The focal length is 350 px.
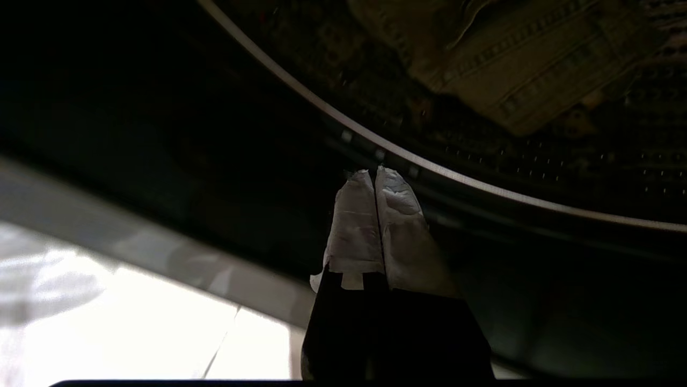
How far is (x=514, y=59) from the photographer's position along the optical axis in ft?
0.896

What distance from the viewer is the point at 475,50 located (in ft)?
0.920

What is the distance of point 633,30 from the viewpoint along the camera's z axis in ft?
0.815

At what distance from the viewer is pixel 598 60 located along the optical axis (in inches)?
10.14

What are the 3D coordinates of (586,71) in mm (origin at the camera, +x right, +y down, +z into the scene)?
(184, -94, 261)

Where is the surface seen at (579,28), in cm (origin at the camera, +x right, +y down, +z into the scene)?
(17.5, -12.4, 25.6)

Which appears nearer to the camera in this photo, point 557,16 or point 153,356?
point 557,16

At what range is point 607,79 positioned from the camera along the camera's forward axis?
10.28 inches

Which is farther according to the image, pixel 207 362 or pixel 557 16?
pixel 207 362

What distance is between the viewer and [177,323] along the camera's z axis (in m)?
0.489

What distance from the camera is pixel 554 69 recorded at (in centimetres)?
26.7

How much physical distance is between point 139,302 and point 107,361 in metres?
0.083

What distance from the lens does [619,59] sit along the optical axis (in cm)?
25.5

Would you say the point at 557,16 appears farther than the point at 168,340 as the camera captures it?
No

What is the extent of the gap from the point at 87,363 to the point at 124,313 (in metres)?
0.073

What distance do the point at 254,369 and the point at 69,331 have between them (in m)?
0.250

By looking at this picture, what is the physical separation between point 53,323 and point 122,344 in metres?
0.090

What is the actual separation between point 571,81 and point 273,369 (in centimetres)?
51.0

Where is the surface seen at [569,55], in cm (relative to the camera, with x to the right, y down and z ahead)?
(17.1, -10.7, 26.2)

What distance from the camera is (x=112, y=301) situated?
18.60 inches

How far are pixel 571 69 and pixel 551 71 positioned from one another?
14 millimetres
